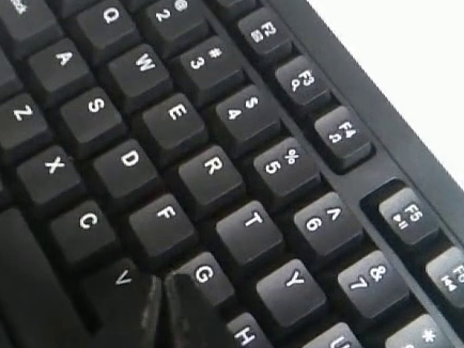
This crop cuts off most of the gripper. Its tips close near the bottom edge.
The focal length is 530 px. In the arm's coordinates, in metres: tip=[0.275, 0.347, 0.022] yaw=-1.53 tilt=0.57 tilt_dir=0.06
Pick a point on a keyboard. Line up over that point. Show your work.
Keyboard: pixel (68, 128)
Where the gripper would land: (160, 336)
Error right in the picture ≈ -0.027 m
Error up in the picture ≈ 0.057 m
Picture right, in the arm's axes = (cos(yaw), sin(yaw)) = (cos(-1.53), sin(-1.53)) = (0.041, -0.999)
Picture up, in the arm's axes = (-sin(yaw), cos(yaw)) = (0.999, 0.041)
Move = error right × picture right + error up × picture up = -0.027 × (0.041, -0.999) + 0.057 × (0.999, 0.041) = (0.056, 0.029) m
New position = tip + move = (0.275, 0.347) + (0.056, 0.029) = (0.331, 0.376) m
Distance to move = √(0.056² + 0.029²) = 0.063 m
Already lined up (within 0.02 m)? 0.063 ≥ 0.02, so no
